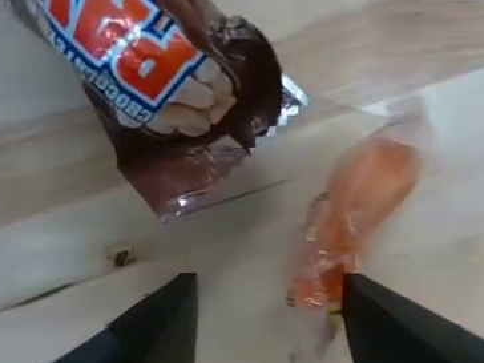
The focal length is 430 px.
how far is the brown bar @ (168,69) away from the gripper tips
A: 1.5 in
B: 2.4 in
B
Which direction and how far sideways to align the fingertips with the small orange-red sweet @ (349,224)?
0.7 in right.
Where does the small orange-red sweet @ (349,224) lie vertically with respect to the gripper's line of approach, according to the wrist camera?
0.7 in up.
